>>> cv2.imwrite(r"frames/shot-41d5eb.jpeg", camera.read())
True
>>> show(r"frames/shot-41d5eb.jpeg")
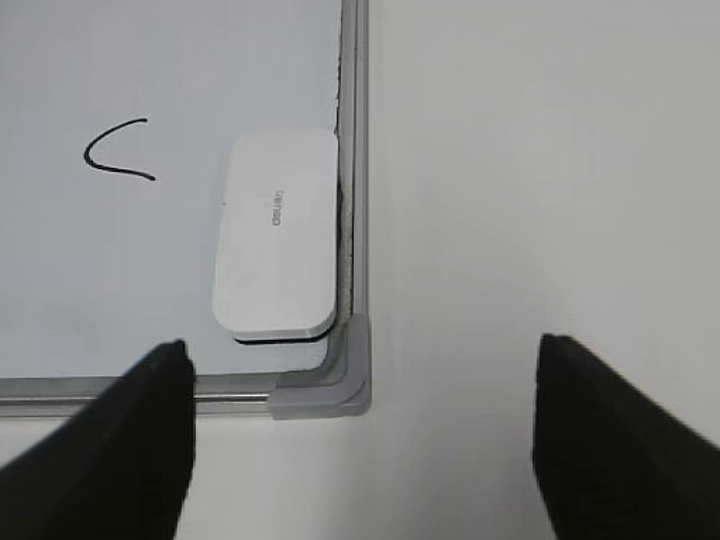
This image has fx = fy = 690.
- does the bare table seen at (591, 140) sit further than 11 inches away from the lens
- Yes.
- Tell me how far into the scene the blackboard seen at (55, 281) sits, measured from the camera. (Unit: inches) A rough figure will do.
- It's 16 inches away.
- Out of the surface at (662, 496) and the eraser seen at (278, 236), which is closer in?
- The surface at (662, 496) is the nearer one.
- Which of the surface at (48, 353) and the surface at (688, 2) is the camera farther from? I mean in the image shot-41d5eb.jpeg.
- The surface at (688, 2) is more distant.
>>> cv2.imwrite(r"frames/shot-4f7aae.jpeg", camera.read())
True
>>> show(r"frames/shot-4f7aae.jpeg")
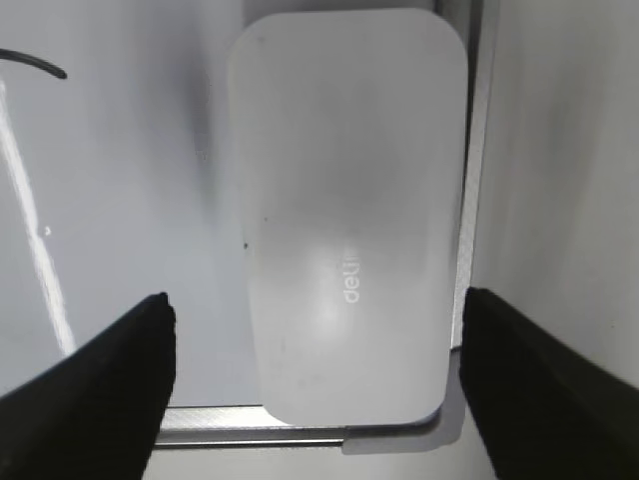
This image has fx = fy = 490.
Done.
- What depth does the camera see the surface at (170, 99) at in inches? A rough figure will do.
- 6 inches.
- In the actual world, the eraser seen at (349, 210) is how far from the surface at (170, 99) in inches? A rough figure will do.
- Just about 3 inches.
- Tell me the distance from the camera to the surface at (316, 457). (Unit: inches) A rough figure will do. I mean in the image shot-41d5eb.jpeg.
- It's 13 inches away.
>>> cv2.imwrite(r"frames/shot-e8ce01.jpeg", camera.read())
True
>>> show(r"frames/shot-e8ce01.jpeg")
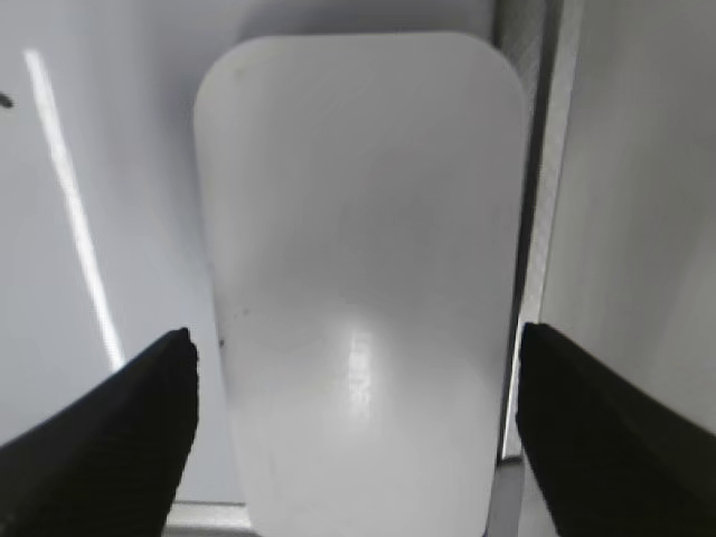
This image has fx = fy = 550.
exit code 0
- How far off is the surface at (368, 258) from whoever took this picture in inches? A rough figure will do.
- 4 inches from the camera.
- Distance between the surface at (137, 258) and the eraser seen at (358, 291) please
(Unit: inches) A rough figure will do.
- Just about 3 inches.
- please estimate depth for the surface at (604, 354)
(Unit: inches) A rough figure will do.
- That's 6 inches.
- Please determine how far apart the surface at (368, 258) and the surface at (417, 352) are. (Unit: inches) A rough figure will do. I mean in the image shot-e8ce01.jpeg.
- ~1 inch
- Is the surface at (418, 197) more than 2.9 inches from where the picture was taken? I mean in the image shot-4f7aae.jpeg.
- Yes.
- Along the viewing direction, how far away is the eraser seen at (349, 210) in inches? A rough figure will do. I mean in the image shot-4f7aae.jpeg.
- 5 inches or so.
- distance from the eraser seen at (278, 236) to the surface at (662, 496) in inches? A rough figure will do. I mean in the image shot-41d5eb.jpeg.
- About 12 inches.
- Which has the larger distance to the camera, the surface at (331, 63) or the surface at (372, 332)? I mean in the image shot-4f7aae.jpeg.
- The surface at (372, 332) is deeper.
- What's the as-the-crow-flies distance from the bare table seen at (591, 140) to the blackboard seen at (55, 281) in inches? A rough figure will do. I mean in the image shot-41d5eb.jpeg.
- That's roughly 13 inches.
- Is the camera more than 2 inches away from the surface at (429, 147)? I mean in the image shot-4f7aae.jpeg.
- Yes.
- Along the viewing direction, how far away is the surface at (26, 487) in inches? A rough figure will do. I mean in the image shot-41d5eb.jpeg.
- Depth: 3 inches.
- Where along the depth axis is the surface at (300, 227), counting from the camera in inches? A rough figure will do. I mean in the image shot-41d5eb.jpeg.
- 14 inches from the camera.
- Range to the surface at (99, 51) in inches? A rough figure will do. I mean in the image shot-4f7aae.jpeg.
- Maybe 6 inches.
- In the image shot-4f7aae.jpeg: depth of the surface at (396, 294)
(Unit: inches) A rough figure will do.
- Maybe 6 inches.
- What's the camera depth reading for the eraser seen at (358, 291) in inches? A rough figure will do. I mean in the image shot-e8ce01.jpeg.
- Roughly 4 inches.
